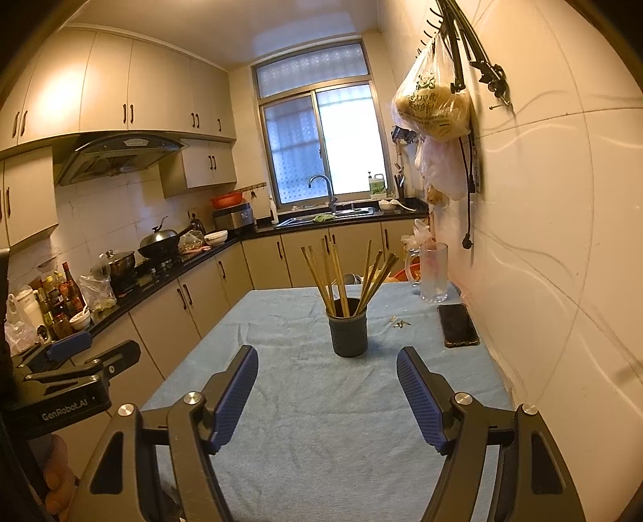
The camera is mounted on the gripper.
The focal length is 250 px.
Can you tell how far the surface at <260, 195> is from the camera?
approximately 2.24 metres

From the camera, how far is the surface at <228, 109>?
approximately 1.84 metres

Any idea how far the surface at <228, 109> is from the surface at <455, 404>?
approximately 2.68 metres

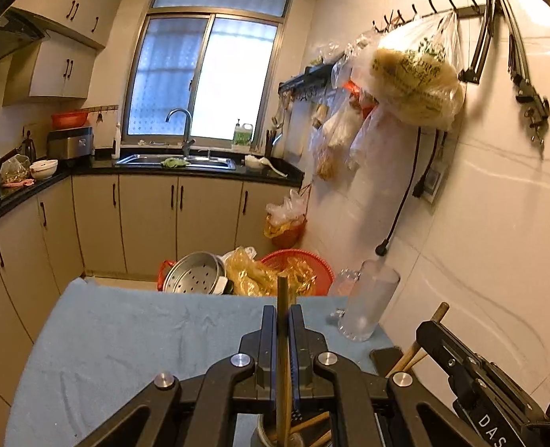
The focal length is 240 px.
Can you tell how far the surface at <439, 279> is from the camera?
approximately 0.46 metres

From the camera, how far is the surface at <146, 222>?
approximately 1.31 metres

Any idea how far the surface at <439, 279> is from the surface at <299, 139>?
approximately 1.21 metres

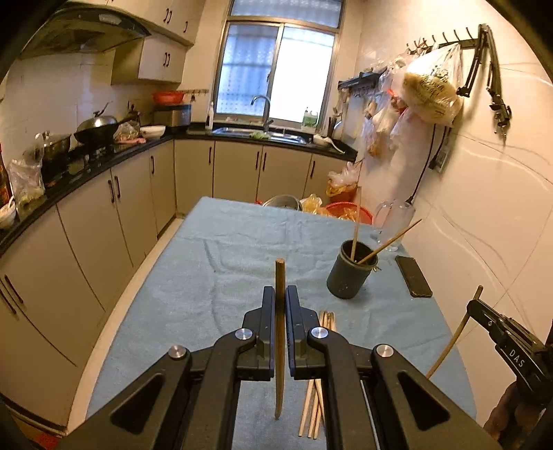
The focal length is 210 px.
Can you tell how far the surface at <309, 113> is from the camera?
approximately 1.78 metres

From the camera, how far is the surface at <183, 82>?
approximately 1.55 metres

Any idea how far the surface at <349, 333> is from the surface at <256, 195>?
approximately 1.46 metres

